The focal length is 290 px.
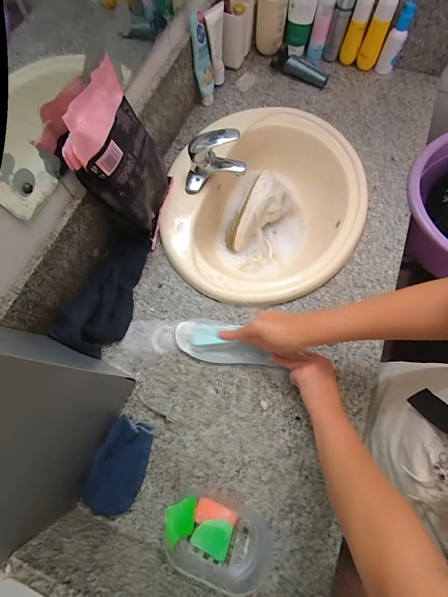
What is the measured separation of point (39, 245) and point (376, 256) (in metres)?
0.638

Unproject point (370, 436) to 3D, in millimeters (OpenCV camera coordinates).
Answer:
(248, 234, 484)

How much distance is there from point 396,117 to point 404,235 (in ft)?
1.154

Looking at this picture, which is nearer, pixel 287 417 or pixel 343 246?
pixel 287 417

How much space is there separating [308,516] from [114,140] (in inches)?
27.09

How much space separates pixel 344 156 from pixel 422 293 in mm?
455

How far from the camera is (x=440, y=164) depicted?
2.464 ft

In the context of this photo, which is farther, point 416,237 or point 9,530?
point 416,237

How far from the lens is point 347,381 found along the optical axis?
527 millimetres

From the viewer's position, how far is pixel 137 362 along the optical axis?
54.7 cm

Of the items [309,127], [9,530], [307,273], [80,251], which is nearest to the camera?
[9,530]

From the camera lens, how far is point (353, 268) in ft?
1.968

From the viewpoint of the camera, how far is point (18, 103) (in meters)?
0.758

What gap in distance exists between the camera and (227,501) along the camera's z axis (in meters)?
0.469

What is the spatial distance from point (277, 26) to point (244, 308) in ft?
2.539

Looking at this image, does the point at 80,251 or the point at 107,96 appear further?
the point at 80,251

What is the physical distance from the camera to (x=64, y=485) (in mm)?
426

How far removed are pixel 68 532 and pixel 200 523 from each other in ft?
0.616

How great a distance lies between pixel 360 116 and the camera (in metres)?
0.741

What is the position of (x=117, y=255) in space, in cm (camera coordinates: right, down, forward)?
(-23.1, -9.3, 62.0)

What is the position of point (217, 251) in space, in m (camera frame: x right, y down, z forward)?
(-0.017, -0.121, 0.739)

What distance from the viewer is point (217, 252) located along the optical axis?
0.739 meters

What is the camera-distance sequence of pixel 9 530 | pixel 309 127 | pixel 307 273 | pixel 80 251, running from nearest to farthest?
pixel 9 530 → pixel 80 251 → pixel 307 273 → pixel 309 127
